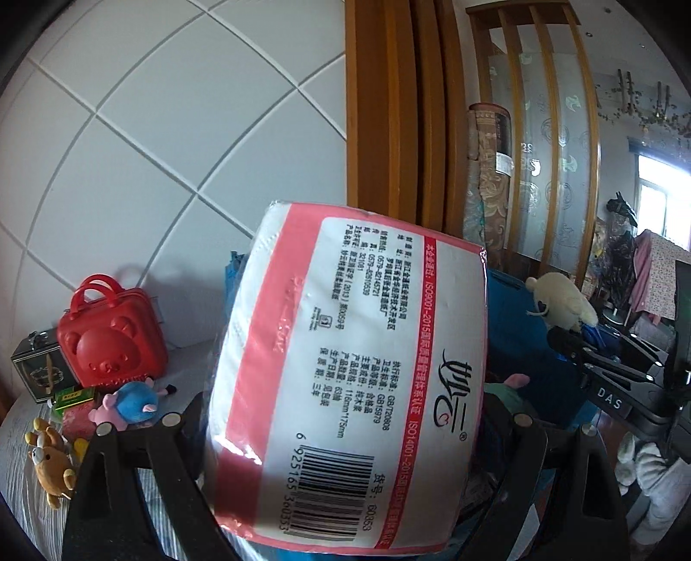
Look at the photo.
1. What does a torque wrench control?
How tightly a fastener is turned
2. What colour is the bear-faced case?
The bear-faced case is red.
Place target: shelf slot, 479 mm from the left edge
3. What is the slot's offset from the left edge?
The slot's offset is 479 mm from the left edge.
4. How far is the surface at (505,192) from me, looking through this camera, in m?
0.973
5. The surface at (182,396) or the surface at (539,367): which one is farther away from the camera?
surface at (182,396)
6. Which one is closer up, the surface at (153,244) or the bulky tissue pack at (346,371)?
bulky tissue pack at (346,371)
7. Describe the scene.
A large plastic-wrapped pack with Chinese text and a barcode is in front of the camera, between dark gripper parts. Behind it are plush toys and a case with a bear face, against a pale wall with diagonal lines. Wooden slats and a bright window are on the right.
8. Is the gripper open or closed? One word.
Open
